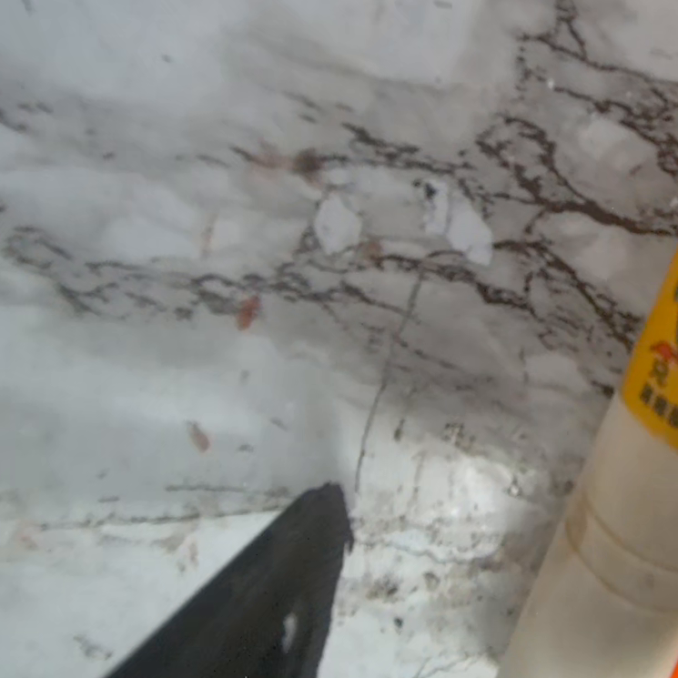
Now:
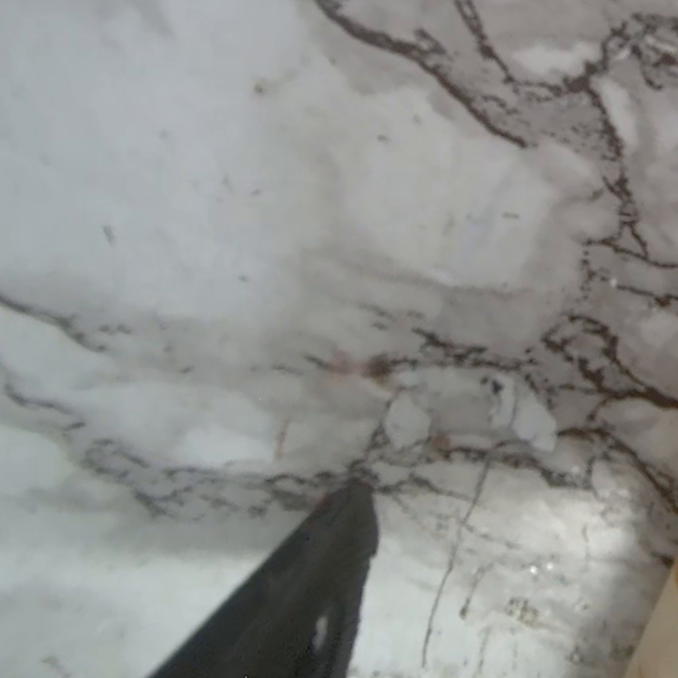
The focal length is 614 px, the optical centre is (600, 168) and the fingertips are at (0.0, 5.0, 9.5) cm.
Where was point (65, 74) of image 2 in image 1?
out of view
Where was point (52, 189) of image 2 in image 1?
out of view
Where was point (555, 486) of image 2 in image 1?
[491, 302]
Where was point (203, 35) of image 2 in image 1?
out of view
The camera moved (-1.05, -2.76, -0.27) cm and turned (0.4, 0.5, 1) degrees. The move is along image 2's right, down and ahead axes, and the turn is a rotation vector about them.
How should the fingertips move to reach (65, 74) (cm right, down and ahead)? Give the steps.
Match in image 1: out of view, so can't triangulate
Estimated depth ≈ 8.0 cm
Right of the camera = (x - centre x) * depth / focal length = (65 - 600) * 8.0 / 614 = -7.0 cm
Down from the camera = (y - centre y) * depth / focal length = (74 - 168) * 8.0 / 614 = -1.2 cm
Offset = (right, down, depth) - fingertips = (-7.0, -1.2, 8.0) - (0.0, 5.0, 9.5) = (-7.0, -6.2, -1.5) cm
Between the fingers? no
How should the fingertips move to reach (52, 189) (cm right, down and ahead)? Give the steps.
Match in image 1: out of view, so can't triangulate
Estimated depth ≈ 8.3 cm
Right of the camera = (x - centre x) * depth / focal length = (52 - 600) * 8.3 / 614 = -7.4 cm
Down from the camera = (y - centre y) * depth / focal length = (189 - 168) * 8.3 / 614 = 0.3 cm
Offset = (right, down, depth) - fingertips = (-7.4, 0.3, 8.3) - (0.0, 5.0, 9.5) = (-7.4, -4.7, -1.2) cm
Between the fingers? no
